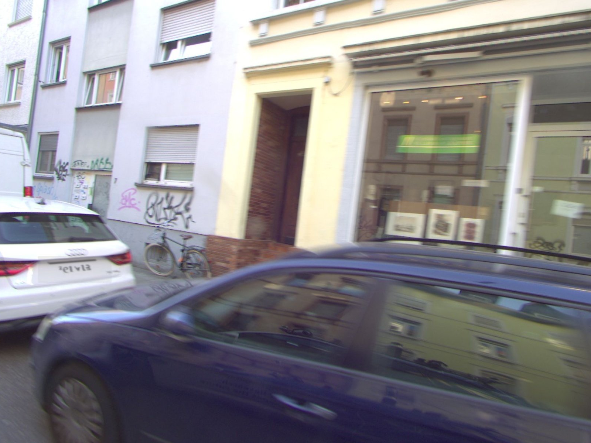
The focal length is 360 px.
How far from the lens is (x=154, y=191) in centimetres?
817

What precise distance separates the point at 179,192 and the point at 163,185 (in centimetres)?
73

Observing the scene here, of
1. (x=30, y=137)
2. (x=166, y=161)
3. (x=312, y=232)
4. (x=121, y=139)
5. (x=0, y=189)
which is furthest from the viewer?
(x=30, y=137)

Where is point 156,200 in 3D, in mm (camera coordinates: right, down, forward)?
(-3072, -449, 8064)

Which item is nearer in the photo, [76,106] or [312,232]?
[312,232]

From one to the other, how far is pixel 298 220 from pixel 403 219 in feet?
7.41

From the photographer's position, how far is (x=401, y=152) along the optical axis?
6.02 meters

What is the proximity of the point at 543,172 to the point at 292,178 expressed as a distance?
20.6 ft

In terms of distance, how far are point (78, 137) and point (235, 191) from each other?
5878 mm

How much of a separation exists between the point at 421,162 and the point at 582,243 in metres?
4.29

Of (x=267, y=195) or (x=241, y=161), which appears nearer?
(x=241, y=161)

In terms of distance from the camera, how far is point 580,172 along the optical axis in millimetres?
8590

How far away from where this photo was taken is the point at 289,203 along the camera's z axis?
7.70m

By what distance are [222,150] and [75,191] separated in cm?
550

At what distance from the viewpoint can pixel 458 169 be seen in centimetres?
995

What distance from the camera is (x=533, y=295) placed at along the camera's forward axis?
4.65ft

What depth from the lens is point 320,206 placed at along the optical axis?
236 inches

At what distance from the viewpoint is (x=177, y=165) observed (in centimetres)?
808

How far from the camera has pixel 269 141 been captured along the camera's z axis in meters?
7.32

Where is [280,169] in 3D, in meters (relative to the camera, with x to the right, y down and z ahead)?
(-0.32, -1.05, 7.67)

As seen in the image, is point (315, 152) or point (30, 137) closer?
point (315, 152)

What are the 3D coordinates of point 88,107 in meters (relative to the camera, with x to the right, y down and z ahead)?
(-5.67, -2.99, 10.09)

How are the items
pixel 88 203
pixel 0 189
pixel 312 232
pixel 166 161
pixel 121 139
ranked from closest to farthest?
pixel 312 232, pixel 0 189, pixel 166 161, pixel 121 139, pixel 88 203
